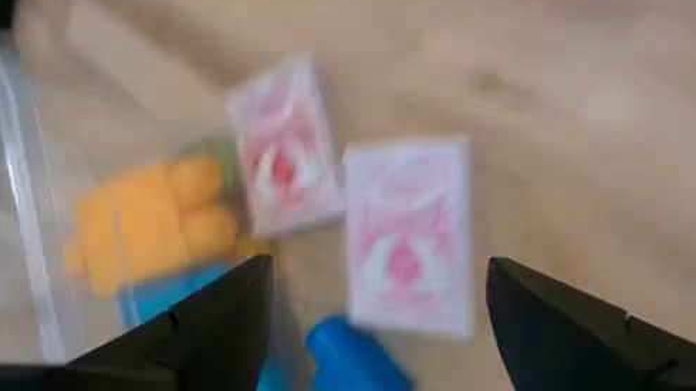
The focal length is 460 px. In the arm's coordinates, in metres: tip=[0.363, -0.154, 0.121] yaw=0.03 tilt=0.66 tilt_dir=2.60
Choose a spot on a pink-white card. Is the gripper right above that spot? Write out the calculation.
Pink-white card: pixel (405, 177)
Spot straight below the gripper: (514, 230)
Gap right in the picture ≈ -0.047 m
Gap up in the picture ≈ 0.025 m
Picture right, in the arm's axes = (cos(yaw), sin(yaw)) = (cos(0.03), sin(0.03)) = (1.000, 0.030)
Picture up, in the arm's axes = (-sin(yaw), cos(yaw)) = (-0.030, 1.000)
Move = gap right × picture right + gap up × picture up = -0.047 × (1.000, 0.030) + 0.025 × (-0.030, 1.000) = (-0.048, 0.024) m
New position = tip + move = (0.363, -0.154) + (-0.048, 0.024) = (0.315, -0.130) m
Distance to move = √((-0.048)² + 0.024²) = 0.054 m
Lined up (within 0.02 m)? 0.054 ≥ 0.02, so no
